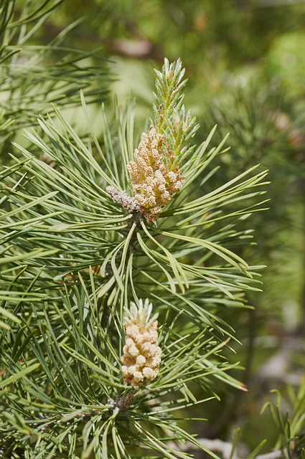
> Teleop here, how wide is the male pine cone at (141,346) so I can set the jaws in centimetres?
1.6
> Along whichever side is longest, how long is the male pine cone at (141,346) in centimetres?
3.9
